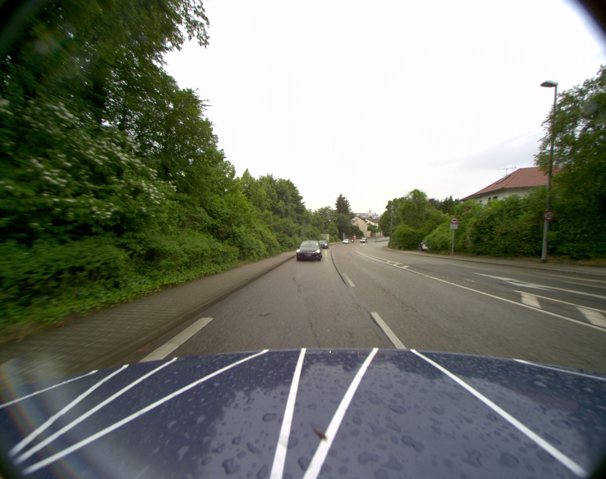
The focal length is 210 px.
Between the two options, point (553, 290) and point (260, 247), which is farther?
point (260, 247)

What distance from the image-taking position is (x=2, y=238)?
3.72 metres

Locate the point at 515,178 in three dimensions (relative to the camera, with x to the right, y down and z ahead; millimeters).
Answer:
(27853, -8379, 28094)

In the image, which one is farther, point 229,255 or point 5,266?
point 229,255

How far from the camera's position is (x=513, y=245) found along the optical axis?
14.5 m

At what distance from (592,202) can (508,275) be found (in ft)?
19.2

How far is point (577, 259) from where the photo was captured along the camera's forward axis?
1133 centimetres

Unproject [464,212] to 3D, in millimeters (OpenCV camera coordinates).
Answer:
(15403, -2804, 20395)

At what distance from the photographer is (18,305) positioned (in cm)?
344

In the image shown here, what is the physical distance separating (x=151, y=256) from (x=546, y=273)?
693 inches

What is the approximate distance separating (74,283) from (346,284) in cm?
698

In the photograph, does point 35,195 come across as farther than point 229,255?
No

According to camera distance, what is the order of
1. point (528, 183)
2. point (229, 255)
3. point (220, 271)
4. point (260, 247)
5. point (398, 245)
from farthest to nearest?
1. point (398, 245)
2. point (528, 183)
3. point (260, 247)
4. point (229, 255)
5. point (220, 271)

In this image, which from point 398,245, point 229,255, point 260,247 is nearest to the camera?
point 229,255

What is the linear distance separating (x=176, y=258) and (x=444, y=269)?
532 inches

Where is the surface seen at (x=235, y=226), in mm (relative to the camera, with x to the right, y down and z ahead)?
(-4463, -1008, 13830)

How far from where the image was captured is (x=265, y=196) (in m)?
29.2

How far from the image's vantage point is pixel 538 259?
533 inches

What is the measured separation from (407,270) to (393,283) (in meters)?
4.00

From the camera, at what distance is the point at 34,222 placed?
381 cm

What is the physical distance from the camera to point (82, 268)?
3992 millimetres

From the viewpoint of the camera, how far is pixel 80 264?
13.6 ft

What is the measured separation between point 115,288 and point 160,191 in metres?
2.74
